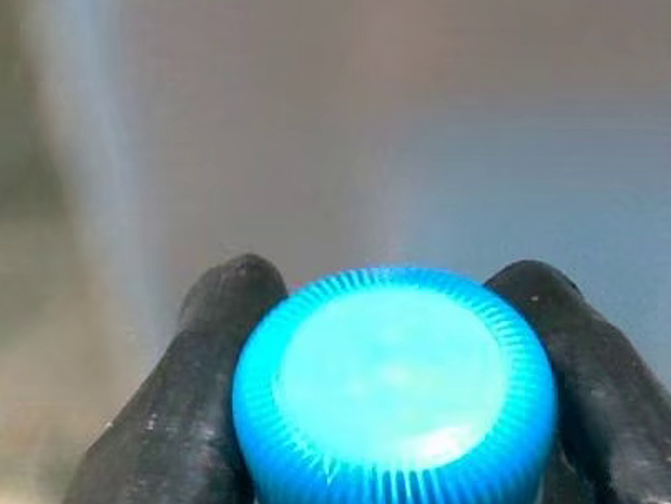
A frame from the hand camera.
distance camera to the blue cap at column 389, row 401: 2.5 inches
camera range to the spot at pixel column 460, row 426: 2.5 inches
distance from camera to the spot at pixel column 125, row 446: 2.4 inches
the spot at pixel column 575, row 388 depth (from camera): 2.6 inches
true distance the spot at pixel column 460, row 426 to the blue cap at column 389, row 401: 0.3 inches
